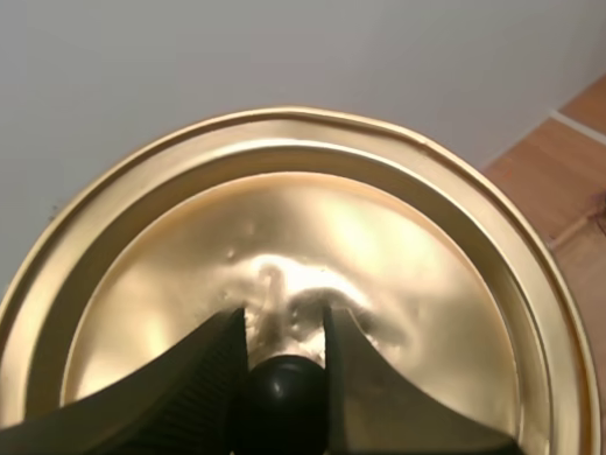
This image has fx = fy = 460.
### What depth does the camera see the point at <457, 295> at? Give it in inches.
Close to 5.4 in.

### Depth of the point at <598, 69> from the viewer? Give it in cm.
Its depth is about 59.6 cm.

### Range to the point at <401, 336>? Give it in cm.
13.6 cm.

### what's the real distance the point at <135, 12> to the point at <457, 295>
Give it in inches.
It comes to 10.9 in.

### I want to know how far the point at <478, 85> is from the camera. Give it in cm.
I'd estimate 50.0 cm.

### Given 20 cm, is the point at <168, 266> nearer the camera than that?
yes

